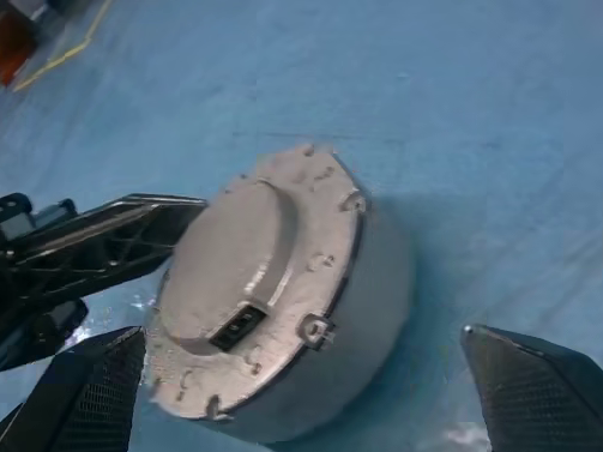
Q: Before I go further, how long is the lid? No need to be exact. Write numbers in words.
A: Ten centimetres
